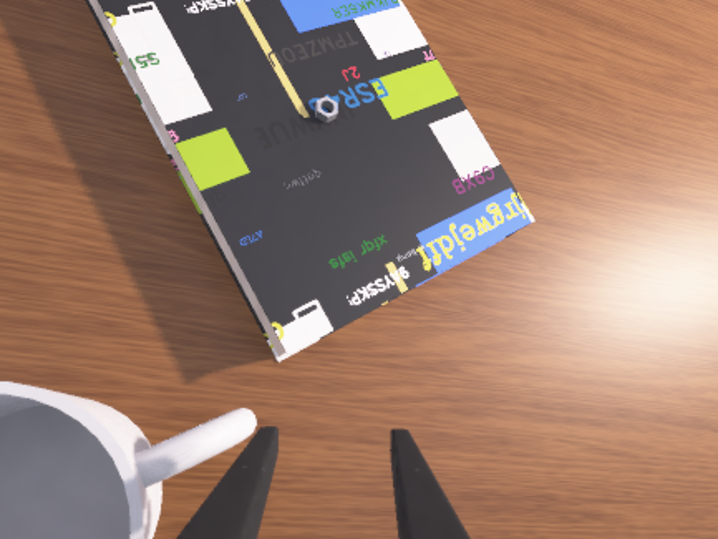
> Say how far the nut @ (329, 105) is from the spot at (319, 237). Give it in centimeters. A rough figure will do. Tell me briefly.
Somewhere around 7 cm.
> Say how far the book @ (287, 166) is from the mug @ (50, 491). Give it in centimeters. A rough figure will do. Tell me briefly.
Somewhere around 16 cm.
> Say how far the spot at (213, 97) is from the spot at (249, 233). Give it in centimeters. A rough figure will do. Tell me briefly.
Somewhere around 6 cm.
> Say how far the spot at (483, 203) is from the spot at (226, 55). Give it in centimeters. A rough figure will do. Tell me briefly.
Somewhere around 14 cm.
